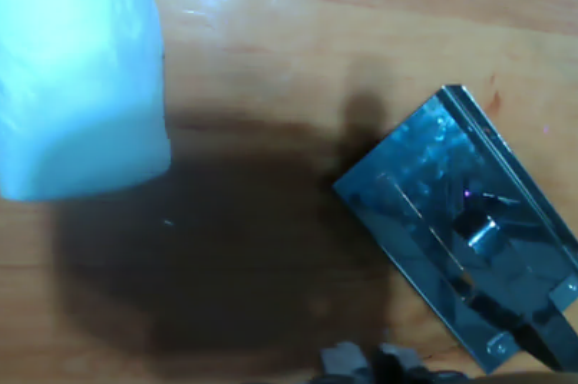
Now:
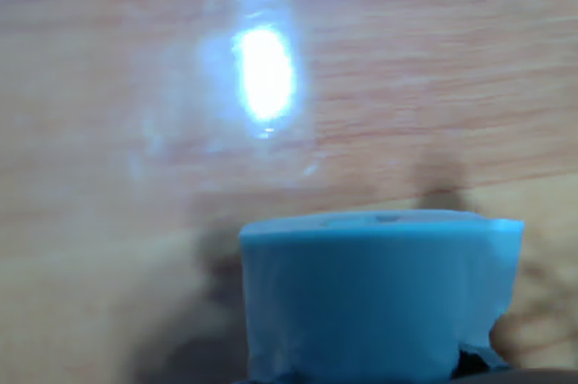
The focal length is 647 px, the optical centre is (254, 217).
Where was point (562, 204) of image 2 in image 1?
[348, 32]
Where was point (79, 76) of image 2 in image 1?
out of view
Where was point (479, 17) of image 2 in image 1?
out of view
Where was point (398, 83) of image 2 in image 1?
out of view
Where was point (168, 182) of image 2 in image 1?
out of view
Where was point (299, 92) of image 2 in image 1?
out of view
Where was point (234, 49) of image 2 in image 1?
out of view
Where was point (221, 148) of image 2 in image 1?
out of view
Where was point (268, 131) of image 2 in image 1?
out of view
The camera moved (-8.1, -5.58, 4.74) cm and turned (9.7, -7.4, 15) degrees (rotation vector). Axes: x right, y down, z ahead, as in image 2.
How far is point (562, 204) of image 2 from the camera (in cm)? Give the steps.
Match in image 1: (348, 32)
Lens distortion: small
Corrected for the turn = (348, 32) rotated by (-9.7, 7.4, -15) degrees = (393, 114)
Shift in x = 393 - 562 = -169 px
Pixels from centre = 393 - 254 = 139 px
Depth = (focal length * move right - pixels from centre * move ahead) / shift = (647 * (-8.1) - 139 * 4.74) / (-169) = (-5240.7 - 658.86) / (-169) = -5899.56 / (-169) = 34.9 cm
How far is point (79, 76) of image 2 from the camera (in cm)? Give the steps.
Match in image 1: out of view, so can't triangulate
Estimated depth ~ 33.7 cm
